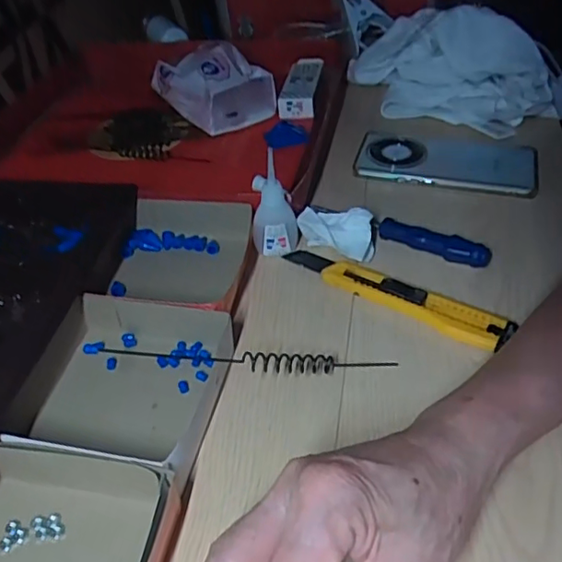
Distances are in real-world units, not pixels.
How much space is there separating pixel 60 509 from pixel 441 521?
20.4cm

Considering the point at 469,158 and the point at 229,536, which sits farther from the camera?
the point at 469,158

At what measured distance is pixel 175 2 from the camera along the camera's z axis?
83.6 centimetres

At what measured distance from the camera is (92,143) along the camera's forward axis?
0.630 meters

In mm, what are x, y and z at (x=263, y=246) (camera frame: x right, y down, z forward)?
(-15, -28, 464)

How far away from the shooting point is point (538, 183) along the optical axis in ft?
1.705

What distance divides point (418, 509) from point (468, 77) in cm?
49.8

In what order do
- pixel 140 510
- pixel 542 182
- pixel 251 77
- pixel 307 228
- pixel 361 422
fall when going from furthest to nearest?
1. pixel 251 77
2. pixel 542 182
3. pixel 307 228
4. pixel 361 422
5. pixel 140 510

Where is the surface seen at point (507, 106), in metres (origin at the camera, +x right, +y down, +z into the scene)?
(0.229, -0.177, 0.582)

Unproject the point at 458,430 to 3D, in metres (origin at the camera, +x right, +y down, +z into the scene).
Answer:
(0.085, 0.071, 0.274)

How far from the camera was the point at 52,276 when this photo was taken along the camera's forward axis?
0.444 metres

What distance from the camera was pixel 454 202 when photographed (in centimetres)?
52.0

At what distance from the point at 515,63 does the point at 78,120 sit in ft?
1.575

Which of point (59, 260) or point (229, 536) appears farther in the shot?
point (59, 260)

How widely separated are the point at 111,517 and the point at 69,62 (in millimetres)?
573

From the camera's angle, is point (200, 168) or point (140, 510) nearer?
point (140, 510)

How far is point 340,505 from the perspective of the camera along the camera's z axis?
8.94 inches

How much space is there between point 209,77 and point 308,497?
0.455 meters

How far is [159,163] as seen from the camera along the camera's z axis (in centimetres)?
57.2

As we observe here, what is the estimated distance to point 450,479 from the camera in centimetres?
25.1

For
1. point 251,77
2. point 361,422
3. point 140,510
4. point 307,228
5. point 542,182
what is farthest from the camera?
point 251,77

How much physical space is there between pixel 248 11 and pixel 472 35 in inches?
19.12

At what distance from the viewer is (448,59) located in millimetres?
600
